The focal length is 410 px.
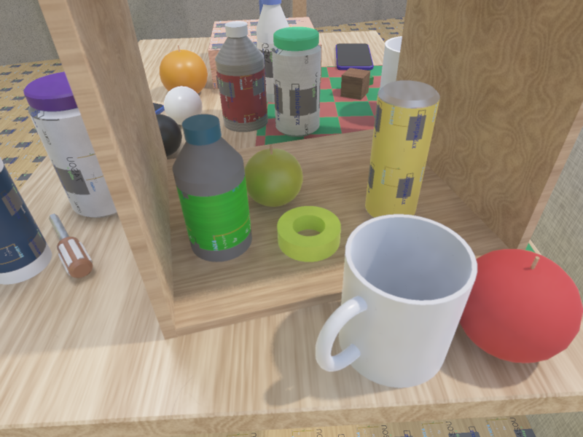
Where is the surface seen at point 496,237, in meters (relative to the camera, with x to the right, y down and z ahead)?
(0.203, 0.019, 0.406)

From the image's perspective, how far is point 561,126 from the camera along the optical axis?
31.3cm

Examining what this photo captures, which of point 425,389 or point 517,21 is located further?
point 517,21

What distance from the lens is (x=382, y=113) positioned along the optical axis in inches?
14.16

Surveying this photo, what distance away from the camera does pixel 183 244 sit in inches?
16.13

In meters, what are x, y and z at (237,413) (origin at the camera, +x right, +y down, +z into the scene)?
(-0.038, 0.137, 0.289)

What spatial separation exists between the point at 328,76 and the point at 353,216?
17.24 inches

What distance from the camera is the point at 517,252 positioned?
300 mm

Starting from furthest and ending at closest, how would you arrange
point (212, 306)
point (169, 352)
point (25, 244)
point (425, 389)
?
1. point (25, 244)
2. point (212, 306)
3. point (169, 352)
4. point (425, 389)

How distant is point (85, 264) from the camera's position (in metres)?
0.383

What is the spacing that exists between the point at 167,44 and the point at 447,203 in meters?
0.798

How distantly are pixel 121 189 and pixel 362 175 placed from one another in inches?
12.48

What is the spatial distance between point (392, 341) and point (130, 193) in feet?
0.625

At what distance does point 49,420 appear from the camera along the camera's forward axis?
288 millimetres

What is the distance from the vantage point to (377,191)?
0.406 meters

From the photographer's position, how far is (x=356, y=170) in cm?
50.7

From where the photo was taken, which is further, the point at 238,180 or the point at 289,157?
the point at 289,157
